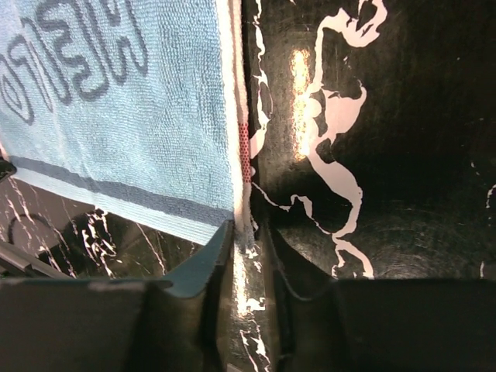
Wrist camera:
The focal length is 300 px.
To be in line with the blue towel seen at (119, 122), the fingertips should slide 0.074 meters to the left.
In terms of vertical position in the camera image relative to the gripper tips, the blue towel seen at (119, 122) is further up.
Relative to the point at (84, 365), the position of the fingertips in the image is higher.
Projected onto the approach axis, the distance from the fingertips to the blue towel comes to 0.061 meters.
